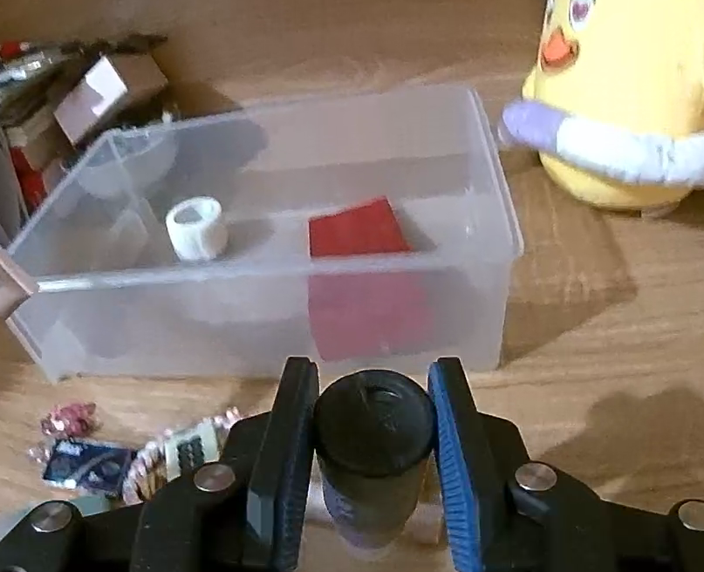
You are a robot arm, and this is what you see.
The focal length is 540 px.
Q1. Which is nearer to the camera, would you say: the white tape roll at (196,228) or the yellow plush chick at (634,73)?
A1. The yellow plush chick.

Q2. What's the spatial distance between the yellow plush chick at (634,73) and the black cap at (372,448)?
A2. 23.3 cm.

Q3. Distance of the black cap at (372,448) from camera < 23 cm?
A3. Yes.

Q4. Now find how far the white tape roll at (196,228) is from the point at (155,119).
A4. 14.0 cm.

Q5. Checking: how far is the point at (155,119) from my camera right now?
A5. 40.3 cm.

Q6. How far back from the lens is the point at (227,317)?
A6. 23.3 cm.

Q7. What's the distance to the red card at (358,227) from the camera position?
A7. 33.2 cm.

